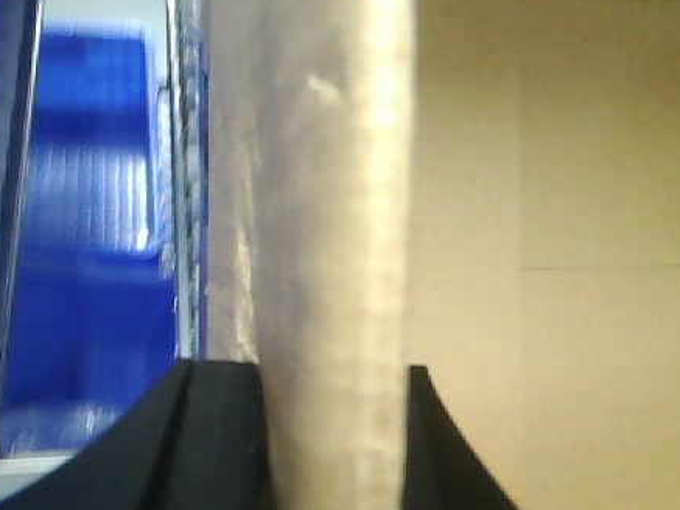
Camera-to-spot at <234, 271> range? Roughly 14.5 cm.
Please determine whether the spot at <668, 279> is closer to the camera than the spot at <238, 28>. nope
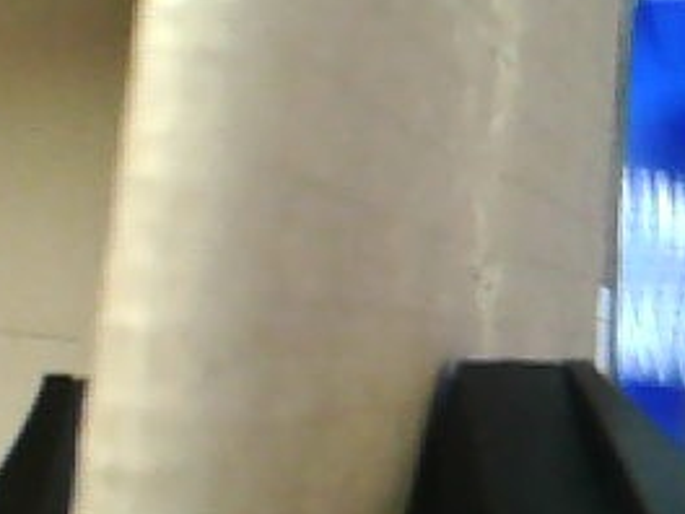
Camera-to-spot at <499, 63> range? Roughly 14.0 cm.
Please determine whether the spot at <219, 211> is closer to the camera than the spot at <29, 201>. yep
